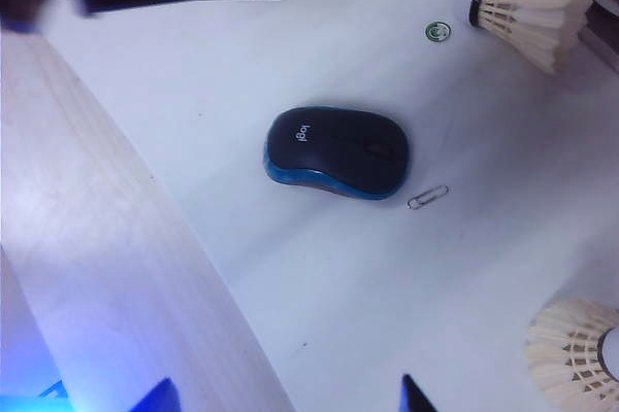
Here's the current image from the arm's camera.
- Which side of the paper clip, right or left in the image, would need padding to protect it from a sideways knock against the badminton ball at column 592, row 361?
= right
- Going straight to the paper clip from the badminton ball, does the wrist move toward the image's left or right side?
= left
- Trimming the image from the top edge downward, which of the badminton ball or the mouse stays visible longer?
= the badminton ball
